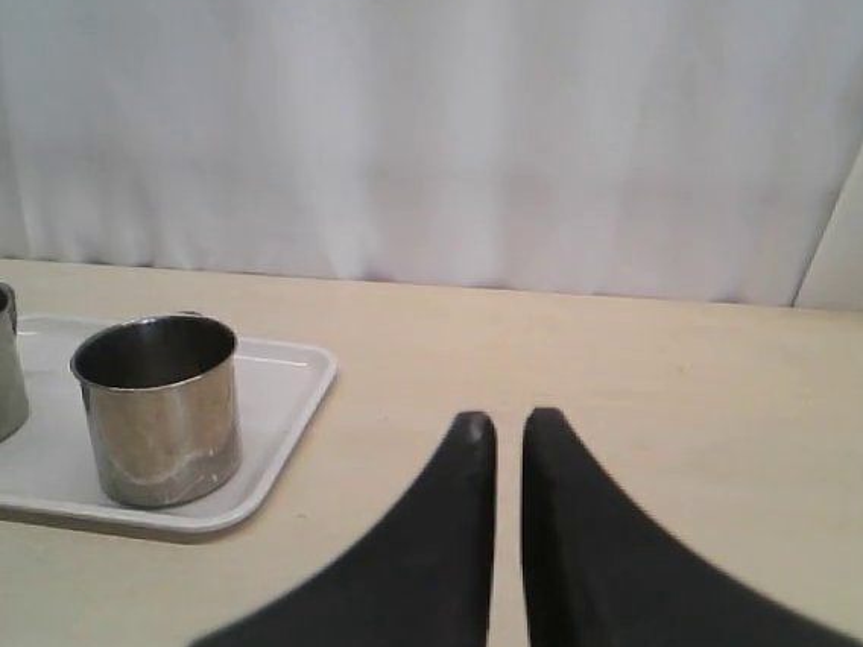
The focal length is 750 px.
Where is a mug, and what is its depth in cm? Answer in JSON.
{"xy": [173, 410], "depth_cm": 39.4}
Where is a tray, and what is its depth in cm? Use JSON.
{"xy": [49, 479], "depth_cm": 43.5}
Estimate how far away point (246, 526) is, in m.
0.41
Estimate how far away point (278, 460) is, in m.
0.45
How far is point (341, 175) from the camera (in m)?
0.68
